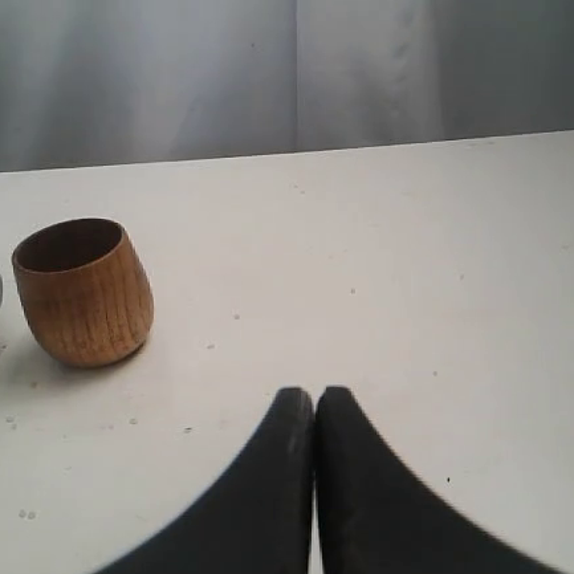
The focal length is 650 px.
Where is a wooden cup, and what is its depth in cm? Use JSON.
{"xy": [82, 284], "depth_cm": 37.2}
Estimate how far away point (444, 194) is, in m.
0.57
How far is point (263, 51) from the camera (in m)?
0.81
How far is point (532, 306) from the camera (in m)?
0.43
